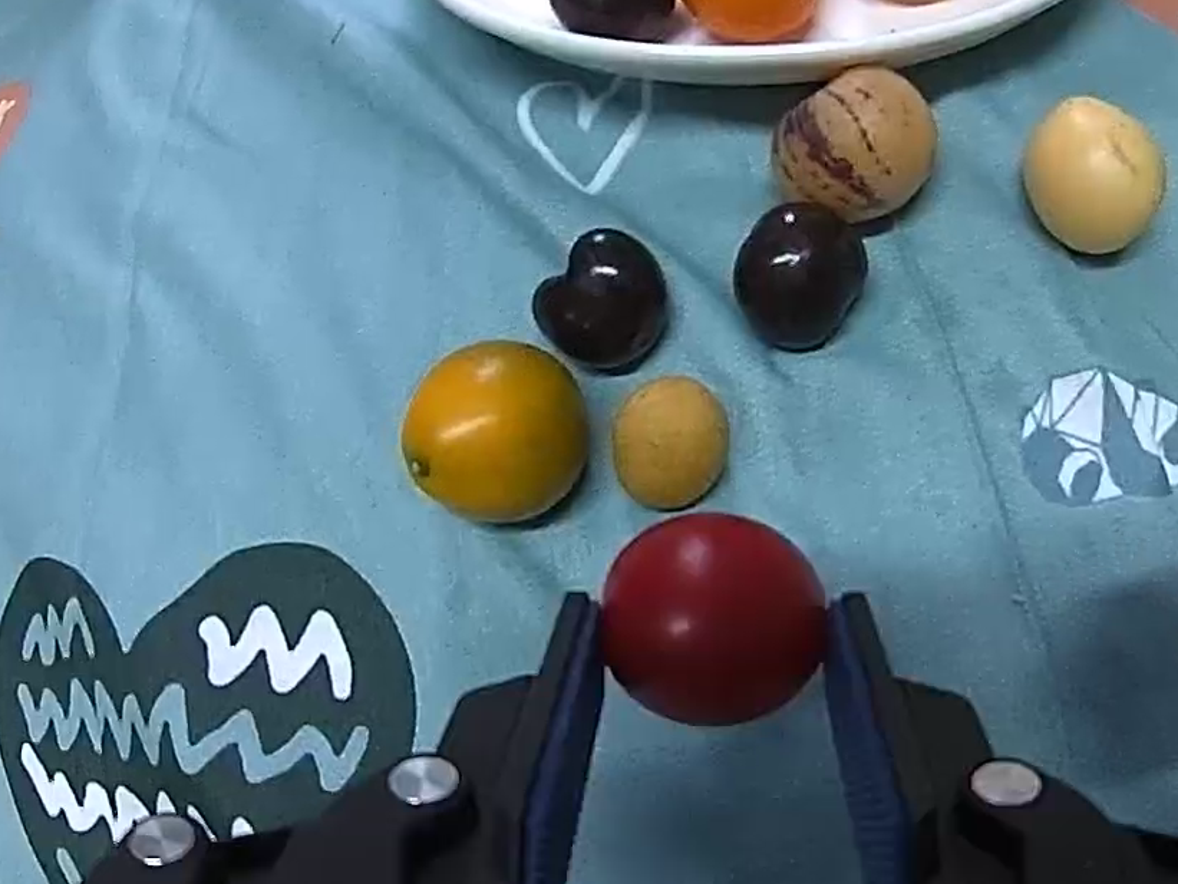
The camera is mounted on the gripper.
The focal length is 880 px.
Suppose I rotate this shot 90° clockwise to make it portrait. Will the small tan fruit at (669, 439) sit lower or higher in the frame than the striped tan fruit at (855, 142)? Answer: higher
Measured horizontally, which side edge of the photo is a shorter distance from the striped tan fruit at (855, 142): right or left? Answer: right
Switching this landscape shot to portrait by rotating it 90 degrees to the left, is the orange fruit at (497, 429) below or above the round red fruit at (715, 616)? Answer: below
Seen from the camera, does reaching the pale yellow fruit at (1092, 174) from its left put the hand between the round red fruit at (715, 616) and the pale yellow fruit at (1092, 174)? Answer: yes
Numbering the items starting from the image's right edge, which gets number 1, the small tan fruit at (669, 439) or the pale yellow fruit at (1092, 174)? Answer: the pale yellow fruit
